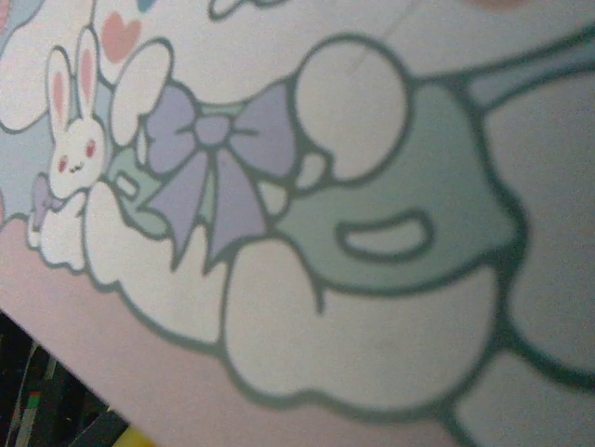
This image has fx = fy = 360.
how far away is pixel <67, 393> from the camera in this shot
Answer in mm. Reply in plain English. It's roughly 121 millimeters from the lens.
